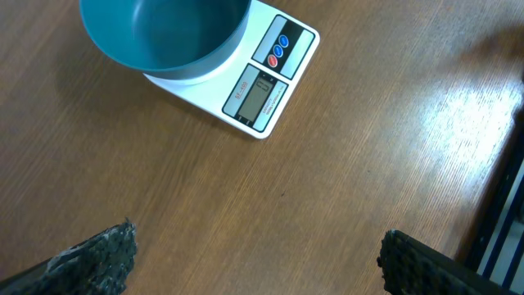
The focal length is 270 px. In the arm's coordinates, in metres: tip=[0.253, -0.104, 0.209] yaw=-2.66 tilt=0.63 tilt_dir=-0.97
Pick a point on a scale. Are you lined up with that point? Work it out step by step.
Scale: pixel (242, 93)
Spot straight below the gripper: (277, 209)
Gap right in the image ≈ -0.041 m
Gap up in the image ≈ 0.135 m
Image right, in the arm's axes = (cos(yaw), sin(yaw)) = (cos(-2.66), sin(-2.66)) = (-0.886, -0.463)
Image up, in the arm's axes = (-sin(yaw), cos(yaw)) = (0.463, -0.886)
Move = gap right × image right + gap up × image up = -0.041 × (-0.886, -0.463) + 0.135 × (0.463, -0.886) = (0.099, -0.101) m
Target = tip + move = (0.253, -0.104) + (0.099, -0.101) = (0.352, -0.205) m
Length of the move = √(0.099² + (-0.101)²) = 0.141 m
Lined up (within 0.02 m)? 0.141 ≥ 0.02, so no
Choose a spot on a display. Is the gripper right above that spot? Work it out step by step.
Display: pixel (260, 90)
Spot straight below the gripper: (277, 209)
Gap right in the image ≈ -0.020 m
Gap up in the image ≈ 0.139 m
Image right, in the arm's axes = (cos(yaw), sin(yaw)) = (cos(-2.66), sin(-2.66)) = (-0.886, -0.463)
Image up, in the arm's axes = (-sin(yaw), cos(yaw)) = (0.463, -0.886)
Move = gap right × image right + gap up × image up = -0.020 × (-0.886, -0.463) + 0.139 × (0.463, -0.886) = (0.082, -0.114) m
Target = tip + move = (0.253, -0.104) + (0.082, -0.114) = (0.335, -0.218) m
Length of the move = √(0.082² + (-0.114)²) = 0.140 m
Lined up (within 0.02 m)? 0.140 ≥ 0.02, so no
